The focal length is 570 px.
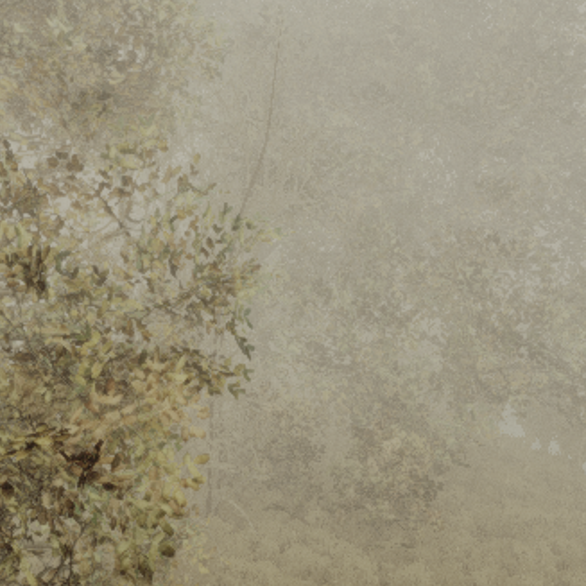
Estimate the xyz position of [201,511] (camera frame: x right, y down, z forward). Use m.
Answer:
(-2.23, 4.89, 14.05)

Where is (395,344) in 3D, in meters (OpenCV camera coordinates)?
(2.44, 1.15, 15.44)

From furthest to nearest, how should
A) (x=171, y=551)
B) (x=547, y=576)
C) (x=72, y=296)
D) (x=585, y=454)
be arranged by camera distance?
(x=585, y=454), (x=547, y=576), (x=72, y=296), (x=171, y=551)

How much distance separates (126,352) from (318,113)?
12.0m

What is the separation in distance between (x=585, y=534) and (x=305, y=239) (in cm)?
934

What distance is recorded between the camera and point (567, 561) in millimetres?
13455

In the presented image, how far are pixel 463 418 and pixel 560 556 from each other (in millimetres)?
3210

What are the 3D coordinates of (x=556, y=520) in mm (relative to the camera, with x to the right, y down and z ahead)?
(5895, 5035, 15472)

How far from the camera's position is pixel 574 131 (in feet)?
61.1

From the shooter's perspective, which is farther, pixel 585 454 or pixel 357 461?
pixel 585 454

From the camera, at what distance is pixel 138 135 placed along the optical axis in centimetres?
830

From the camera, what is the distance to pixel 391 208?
58.6 feet

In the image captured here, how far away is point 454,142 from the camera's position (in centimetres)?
1890

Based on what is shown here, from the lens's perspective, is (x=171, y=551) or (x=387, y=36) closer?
(x=171, y=551)

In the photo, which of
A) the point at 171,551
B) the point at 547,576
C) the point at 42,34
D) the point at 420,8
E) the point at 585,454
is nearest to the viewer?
the point at 171,551

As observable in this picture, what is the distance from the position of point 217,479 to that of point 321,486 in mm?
3936

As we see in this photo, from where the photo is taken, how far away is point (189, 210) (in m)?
5.17

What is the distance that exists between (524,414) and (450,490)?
266cm

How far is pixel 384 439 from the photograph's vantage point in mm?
14084

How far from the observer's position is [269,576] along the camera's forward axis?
38.1 ft

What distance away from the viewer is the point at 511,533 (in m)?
14.9

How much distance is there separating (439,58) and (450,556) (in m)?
12.5

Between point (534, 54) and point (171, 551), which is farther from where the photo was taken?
point (534, 54)
